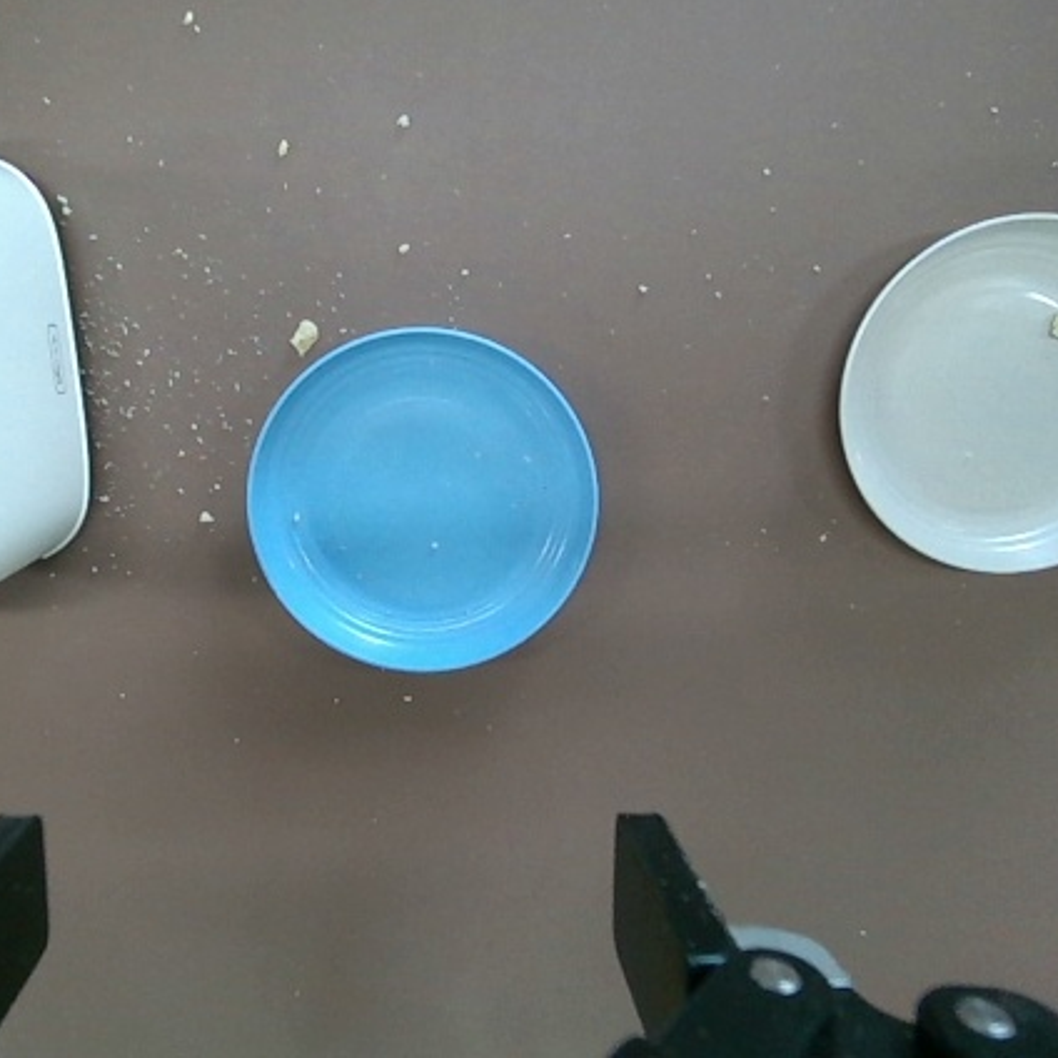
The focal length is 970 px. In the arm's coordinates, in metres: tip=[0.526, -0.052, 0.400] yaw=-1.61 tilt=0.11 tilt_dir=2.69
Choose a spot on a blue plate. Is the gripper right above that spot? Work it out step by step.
Blue plate: pixel (422, 477)
Going straight down, the gripper lands at: (408, 446)
Offset right in the image ~ 0.008 m
Offset up in the image ~ -0.019 m
Image right, in the arm's axes = (cos(yaw), sin(yaw)) = (cos(-1.61), sin(-1.61)) = (-0.039, -0.999)
Image up, in the arm's axes = (-sin(yaw), cos(yaw)) = (0.999, -0.039)
Move = offset right * image right + offset up * image up = 0.008 * (-0.039, -0.999) + (-0.019) * (0.999, -0.039) = (-0.019, -0.007) m
Target = tip + move = (0.526, -0.052) + (-0.019, -0.007) = (0.507, -0.059) m
Length of the move = sqrt((-0.019)**2 + (-0.007)**2) = 0.02025 m
Lined up (within 0.02 m)? 0.02025 >= 0.02, so no
